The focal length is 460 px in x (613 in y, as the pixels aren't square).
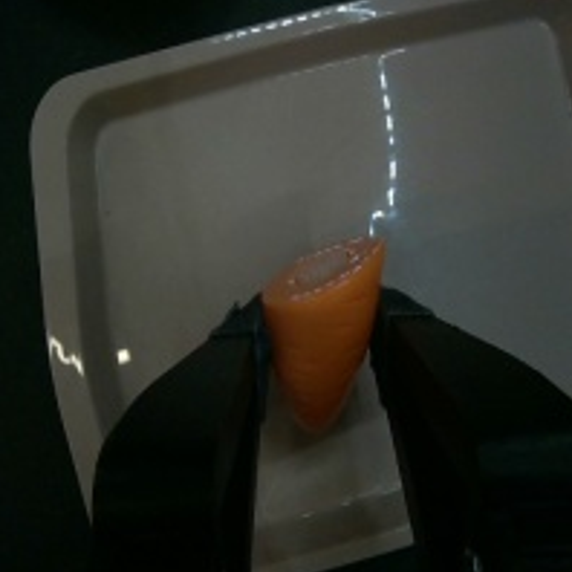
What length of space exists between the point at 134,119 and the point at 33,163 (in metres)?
0.04

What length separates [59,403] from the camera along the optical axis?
156 millimetres

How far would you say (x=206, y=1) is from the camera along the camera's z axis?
0.16 metres

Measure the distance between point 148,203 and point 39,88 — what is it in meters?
0.05

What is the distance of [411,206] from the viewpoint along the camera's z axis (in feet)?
0.55

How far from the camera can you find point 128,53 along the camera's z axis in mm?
160

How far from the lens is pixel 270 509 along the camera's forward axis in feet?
0.55

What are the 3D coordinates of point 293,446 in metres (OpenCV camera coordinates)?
(0.003, 0.044, 0.167)

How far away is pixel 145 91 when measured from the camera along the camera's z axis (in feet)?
0.51

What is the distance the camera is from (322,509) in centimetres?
16.9

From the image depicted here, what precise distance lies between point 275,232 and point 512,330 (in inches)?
3.73

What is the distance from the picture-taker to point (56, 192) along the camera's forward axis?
0.506 feet

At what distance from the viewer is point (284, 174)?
0.17 meters

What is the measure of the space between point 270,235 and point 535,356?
0.11 meters

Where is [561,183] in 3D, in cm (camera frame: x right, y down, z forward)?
(10.7, -3.0, 17.1)

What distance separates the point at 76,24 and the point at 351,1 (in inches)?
3.92

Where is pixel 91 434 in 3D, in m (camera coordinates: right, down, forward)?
(-0.066, 0.038, 0.157)

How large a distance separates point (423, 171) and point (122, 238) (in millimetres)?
111
